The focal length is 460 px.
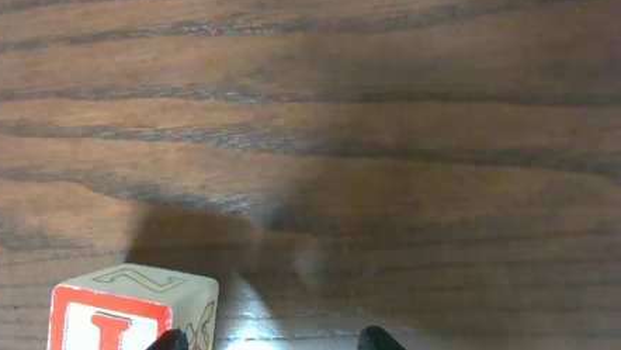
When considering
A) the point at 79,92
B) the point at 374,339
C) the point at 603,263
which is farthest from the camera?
the point at 79,92

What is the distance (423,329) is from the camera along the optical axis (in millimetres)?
115

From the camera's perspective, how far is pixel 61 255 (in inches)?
5.11

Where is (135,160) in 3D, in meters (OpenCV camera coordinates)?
(-0.050, -0.004, 0.128)

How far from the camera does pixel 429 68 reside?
0.12 m

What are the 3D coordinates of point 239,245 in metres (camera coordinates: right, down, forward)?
(-0.020, 0.019, 0.123)

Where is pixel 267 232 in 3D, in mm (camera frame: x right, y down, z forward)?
(-12, 16, 122)

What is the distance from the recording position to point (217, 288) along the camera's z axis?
122 mm

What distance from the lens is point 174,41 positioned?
0.13 metres

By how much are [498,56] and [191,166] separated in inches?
3.26

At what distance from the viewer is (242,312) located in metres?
0.12

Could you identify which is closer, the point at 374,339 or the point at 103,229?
the point at 374,339

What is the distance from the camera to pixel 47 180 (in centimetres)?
13.1

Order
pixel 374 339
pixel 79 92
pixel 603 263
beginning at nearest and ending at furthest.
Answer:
pixel 374 339 → pixel 603 263 → pixel 79 92

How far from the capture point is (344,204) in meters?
0.12

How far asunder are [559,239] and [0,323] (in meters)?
0.16

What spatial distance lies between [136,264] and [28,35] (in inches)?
3.08

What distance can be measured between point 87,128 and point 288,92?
61 millimetres

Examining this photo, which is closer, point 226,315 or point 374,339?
point 374,339

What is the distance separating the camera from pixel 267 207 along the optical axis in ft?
0.40

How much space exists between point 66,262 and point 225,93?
70mm

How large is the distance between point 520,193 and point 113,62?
0.377 feet

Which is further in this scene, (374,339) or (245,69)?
(245,69)
